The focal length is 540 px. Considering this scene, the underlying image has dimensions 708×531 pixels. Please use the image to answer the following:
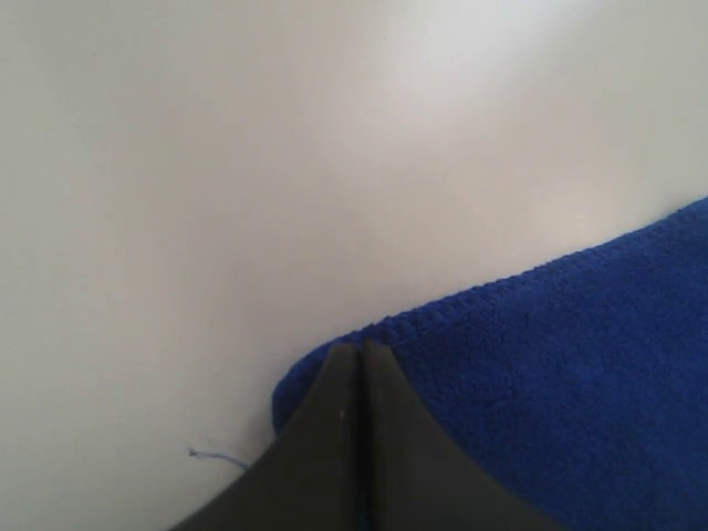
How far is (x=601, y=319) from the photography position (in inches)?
5.90

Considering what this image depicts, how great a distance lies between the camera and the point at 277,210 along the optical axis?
15.1 centimetres

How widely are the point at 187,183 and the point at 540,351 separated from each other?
4.03 inches

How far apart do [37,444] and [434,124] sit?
139 mm

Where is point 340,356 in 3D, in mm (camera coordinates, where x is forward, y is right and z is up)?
(108, -2, -23)

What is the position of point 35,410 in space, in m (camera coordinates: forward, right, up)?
(0.116, -0.067, -0.036)

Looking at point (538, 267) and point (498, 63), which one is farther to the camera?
point (498, 63)

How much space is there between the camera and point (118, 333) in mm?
127

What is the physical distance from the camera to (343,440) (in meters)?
0.080

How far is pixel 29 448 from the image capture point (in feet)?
0.372

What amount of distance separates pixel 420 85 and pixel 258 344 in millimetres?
104

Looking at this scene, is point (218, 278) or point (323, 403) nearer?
point (323, 403)

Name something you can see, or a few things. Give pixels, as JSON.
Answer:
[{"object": "loose thread", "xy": [216, 456]}]

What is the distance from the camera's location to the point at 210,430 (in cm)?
12.5

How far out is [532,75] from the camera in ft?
0.666

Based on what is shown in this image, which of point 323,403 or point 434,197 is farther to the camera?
point 434,197

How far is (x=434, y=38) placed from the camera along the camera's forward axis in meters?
0.196

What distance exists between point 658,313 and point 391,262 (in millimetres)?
76
